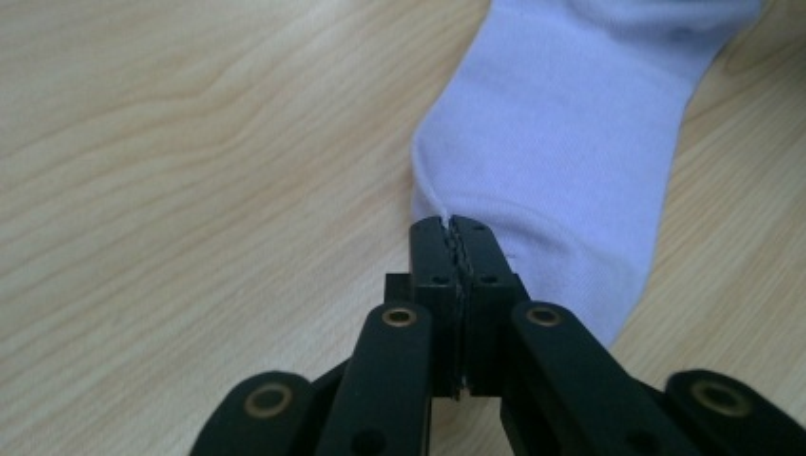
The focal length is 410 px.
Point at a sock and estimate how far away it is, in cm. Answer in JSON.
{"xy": [546, 133], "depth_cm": 13.4}
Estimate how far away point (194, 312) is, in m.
0.112
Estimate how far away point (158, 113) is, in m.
0.142
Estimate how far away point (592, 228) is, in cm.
11.1
